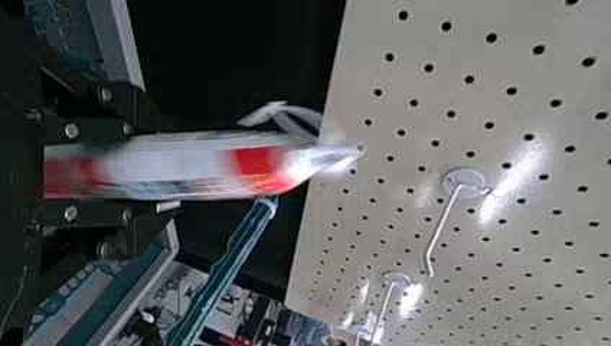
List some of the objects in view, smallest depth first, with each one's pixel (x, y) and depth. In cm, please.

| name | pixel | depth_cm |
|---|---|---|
| beige pegboard | [518, 92] | 21.5 |
| white metal hook | [467, 183] | 27.0 |
| white metal hook | [392, 278] | 39.7 |
| white metal hook | [363, 330] | 51.6 |

